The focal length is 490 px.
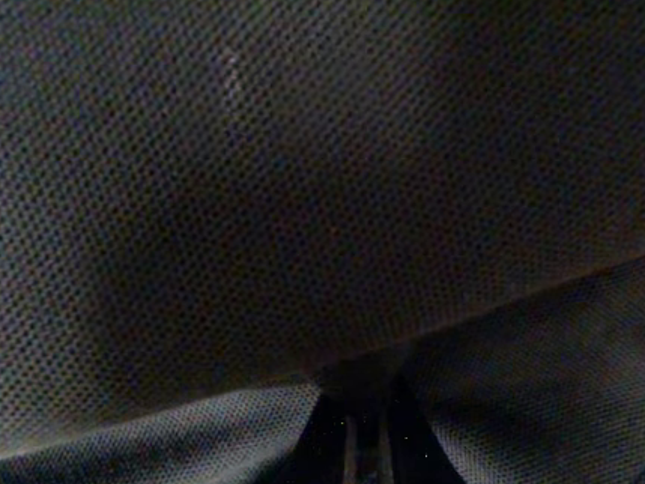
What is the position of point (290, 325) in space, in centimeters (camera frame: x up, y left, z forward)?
(-1.2, 0.4, 7.0)

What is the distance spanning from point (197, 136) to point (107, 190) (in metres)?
0.013

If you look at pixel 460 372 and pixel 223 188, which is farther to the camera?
pixel 460 372

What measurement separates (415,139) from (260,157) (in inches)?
0.79

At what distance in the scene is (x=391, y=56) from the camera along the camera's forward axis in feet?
0.198

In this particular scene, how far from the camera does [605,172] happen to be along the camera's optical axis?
6.5 cm

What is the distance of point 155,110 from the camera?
0.204ft

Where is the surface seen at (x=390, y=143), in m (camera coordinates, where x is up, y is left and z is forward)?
(0.013, -0.009, 0.063)

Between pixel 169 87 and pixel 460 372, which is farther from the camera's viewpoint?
pixel 460 372

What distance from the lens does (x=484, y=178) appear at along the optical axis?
65 mm

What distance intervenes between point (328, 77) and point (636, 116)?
0.042 meters

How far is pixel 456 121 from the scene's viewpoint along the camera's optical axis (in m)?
0.062

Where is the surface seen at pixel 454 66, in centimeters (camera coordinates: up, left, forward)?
(2.2, -1.7, 6.1)

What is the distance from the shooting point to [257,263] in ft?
0.221

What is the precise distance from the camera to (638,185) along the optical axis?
0.065 m

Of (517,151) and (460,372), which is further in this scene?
(460,372)

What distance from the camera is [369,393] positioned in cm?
8.3

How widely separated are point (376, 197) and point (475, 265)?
0.018 m

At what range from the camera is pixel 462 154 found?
0.208 ft

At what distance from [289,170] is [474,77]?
0.027 metres
